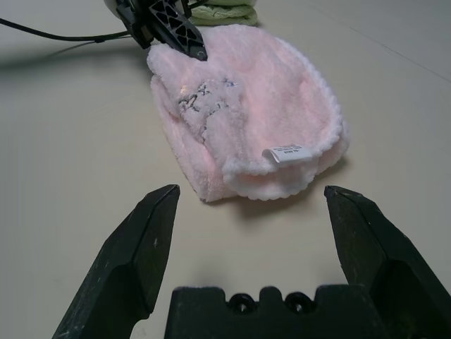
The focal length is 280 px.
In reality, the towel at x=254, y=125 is 14.9 cm wide.
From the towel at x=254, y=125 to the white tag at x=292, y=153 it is 3.9 cm.
